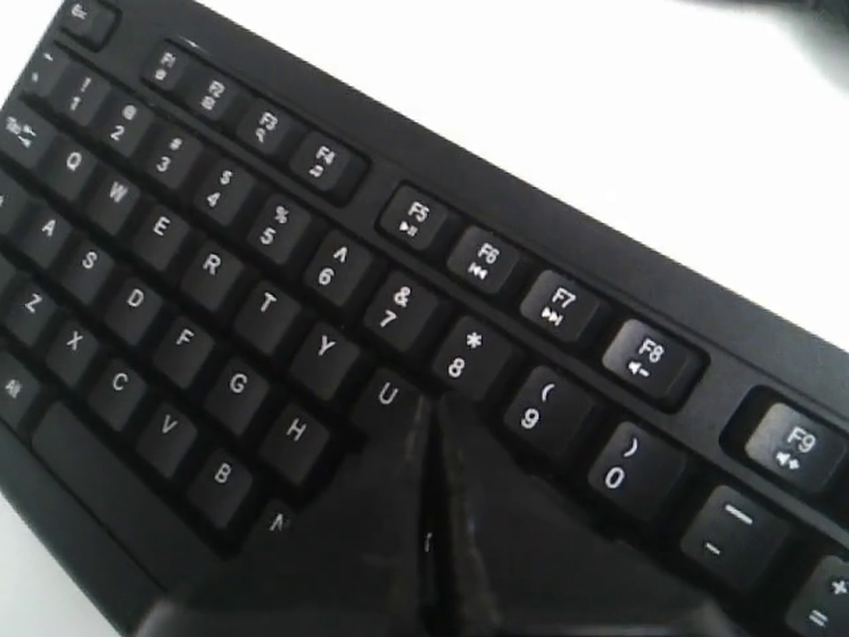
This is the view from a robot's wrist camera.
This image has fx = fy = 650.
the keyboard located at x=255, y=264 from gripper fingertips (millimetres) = 72
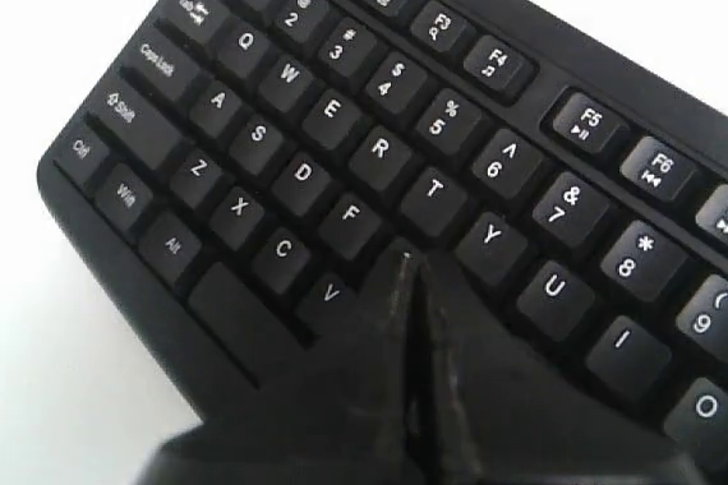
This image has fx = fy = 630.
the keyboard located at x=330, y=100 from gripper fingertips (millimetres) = 79
